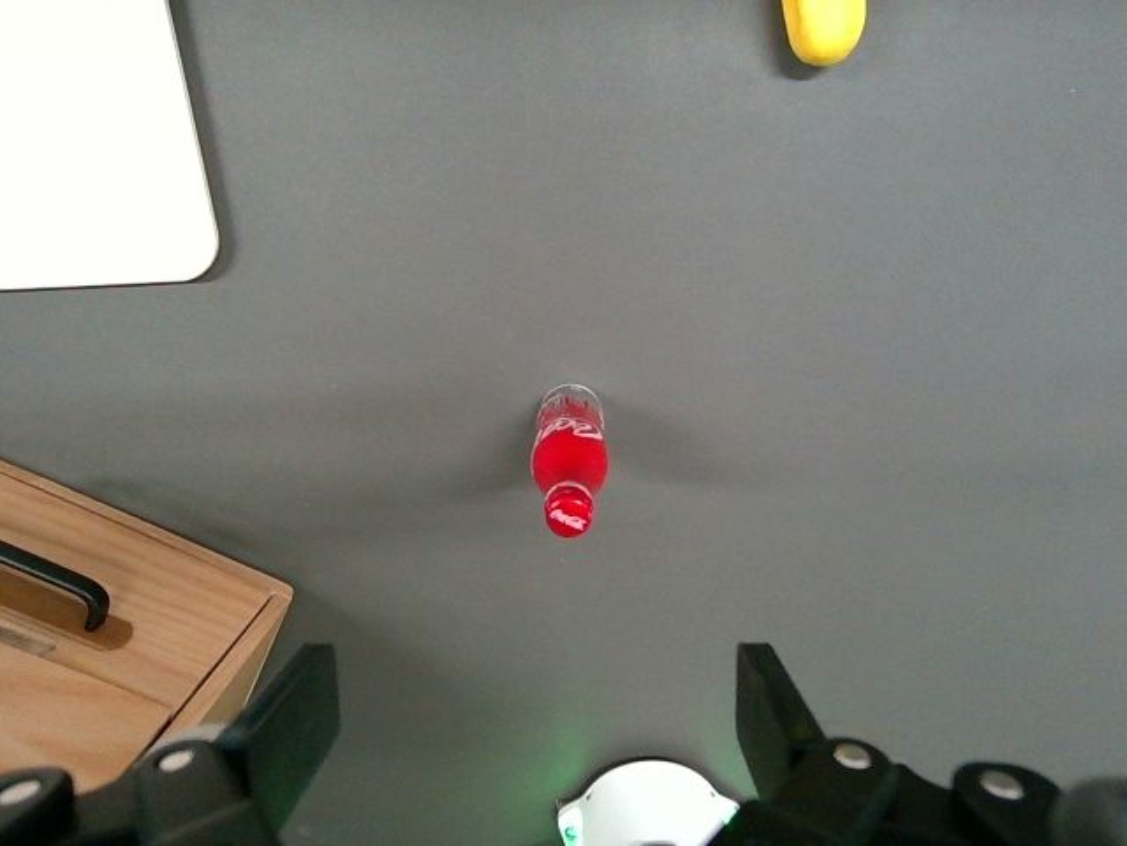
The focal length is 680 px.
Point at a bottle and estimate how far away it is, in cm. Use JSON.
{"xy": [569, 450], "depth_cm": 42.3}
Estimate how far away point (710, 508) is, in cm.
58.4
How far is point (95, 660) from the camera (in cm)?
44.9
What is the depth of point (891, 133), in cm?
48.9
